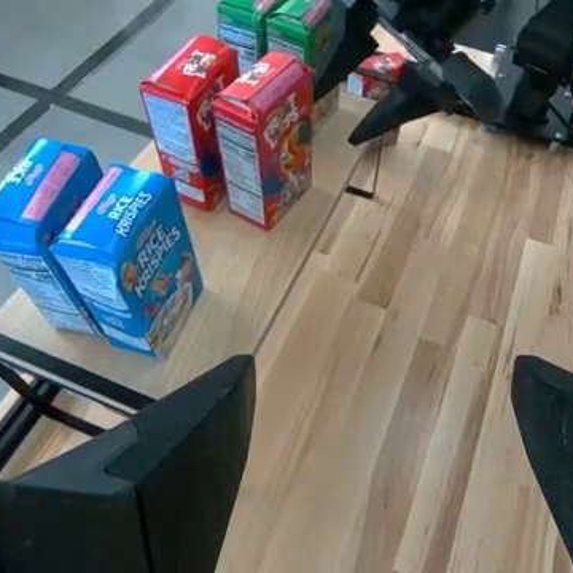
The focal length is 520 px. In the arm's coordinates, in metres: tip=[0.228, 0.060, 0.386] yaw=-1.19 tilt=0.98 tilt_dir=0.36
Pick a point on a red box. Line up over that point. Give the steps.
Red box: pixel (265, 104)
Going straight down, the gripper lands: below the picture
Error right in the picture ≈ -0.063 m
Error up in the picture ≈ 0.269 m
Picture right, in the arm's axes = (cos(yaw), sin(yaw)) = (cos(-1.19), sin(-1.19)) = (0.372, -0.928)
Picture up, in the arm's axes = (-sin(yaw), cos(yaw)) = (0.928, 0.372)
Move = error right × picture right + error up × picture up = -0.063 × (0.372, -0.928) + 0.269 × (0.928, 0.372) = (0.226, 0.159) m
Target = tip + move = (0.228, 0.060) + (0.226, 0.159) = (0.454, 0.219) m
Length of the move = √(0.226² + 0.159²) = 0.276 m
Lined up to begin with (within 0.02 m)? 0.276 ≥ 0.02, so no
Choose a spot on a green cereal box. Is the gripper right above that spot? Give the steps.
Green cereal box: pixel (311, 29)
Going straight down, the gripper lands: below the picture
Error right in the picture ≈ -0.035 m
Error up in the picture ≈ 0.374 m
Picture right, in the arm's axes = (cos(yaw), sin(yaw)) = (cos(-1.19), sin(-1.19)) = (0.372, -0.928)
Picture up, in the arm's axes = (-sin(yaw), cos(yaw)) = (0.928, 0.372)
Move = error right × picture right + error up × picture up = -0.035 × (0.372, -0.928) + 0.374 × (0.928, 0.372) = (0.334, 0.172) m
Target = tip + move = (0.228, 0.060) + (0.334, 0.172) = (0.562, 0.232) m
Length of the move = √(0.334² + 0.172²) = 0.376 m
Lined up (within 0.02 m)? 0.376 ≥ 0.02, so no
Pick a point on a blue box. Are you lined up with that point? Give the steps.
Blue box: pixel (27, 209)
Going straight down, the gripper lands: below the picture
Error right in the picture ≈ -0.188 m
Error up in the picture ≈ 0.160 m
Picture right, in the arm's axes = (cos(yaw), sin(yaw)) = (cos(-1.19), sin(-1.19)) = (0.372, -0.928)
Picture up, in the arm's axes = (-sin(yaw), cos(yaw)) = (0.928, 0.372)
Move = error right × picture right + error up × picture up = -0.188 × (0.372, -0.928) + 0.160 × (0.928, 0.372) = (0.079, 0.234) m
Target = tip + move = (0.228, 0.060) + (0.079, 0.234) = (0.307, 0.294) m
Length of the move = √(0.079² + 0.234²) = 0.247 m
Lined up (within 0.02 m)? 0.247 ≥ 0.02, so no
